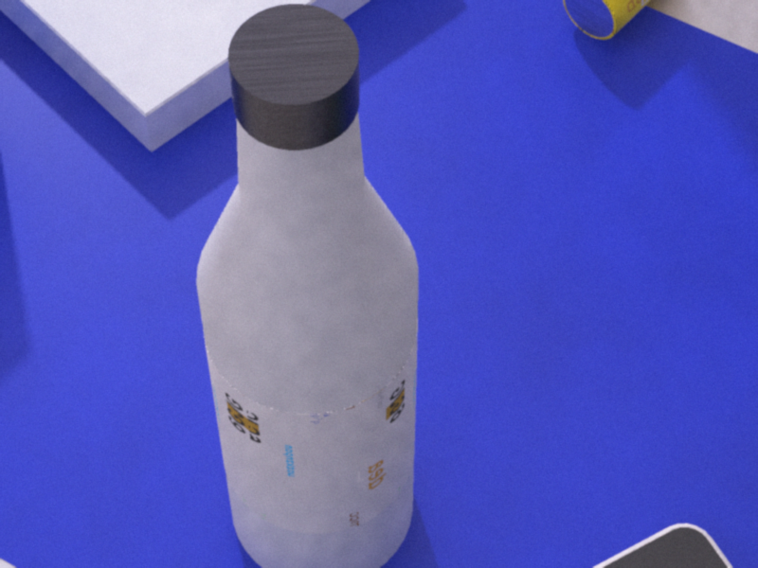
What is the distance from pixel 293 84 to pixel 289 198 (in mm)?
37

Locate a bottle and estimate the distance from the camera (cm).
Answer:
(309, 310), 48.3 cm

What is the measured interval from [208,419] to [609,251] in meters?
0.157

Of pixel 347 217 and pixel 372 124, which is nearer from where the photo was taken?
pixel 347 217

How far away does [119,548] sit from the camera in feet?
2.030

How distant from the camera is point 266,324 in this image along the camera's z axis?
488mm

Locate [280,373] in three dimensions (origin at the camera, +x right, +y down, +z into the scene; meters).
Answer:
(-0.026, 0.024, 0.498)

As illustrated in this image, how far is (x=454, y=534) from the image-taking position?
62.1cm

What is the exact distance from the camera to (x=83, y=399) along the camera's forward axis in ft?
2.130

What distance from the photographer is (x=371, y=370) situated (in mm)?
506

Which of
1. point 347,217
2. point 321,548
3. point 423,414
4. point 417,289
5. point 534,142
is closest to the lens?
point 347,217

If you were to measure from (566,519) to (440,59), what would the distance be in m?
0.199

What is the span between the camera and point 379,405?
20.67 inches

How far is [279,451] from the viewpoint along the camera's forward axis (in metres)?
0.535

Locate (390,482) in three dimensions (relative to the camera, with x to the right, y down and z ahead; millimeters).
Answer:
(4, 60, 571)

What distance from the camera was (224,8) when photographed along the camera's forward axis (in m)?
0.715

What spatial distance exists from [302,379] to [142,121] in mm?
222

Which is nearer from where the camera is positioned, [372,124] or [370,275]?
[370,275]
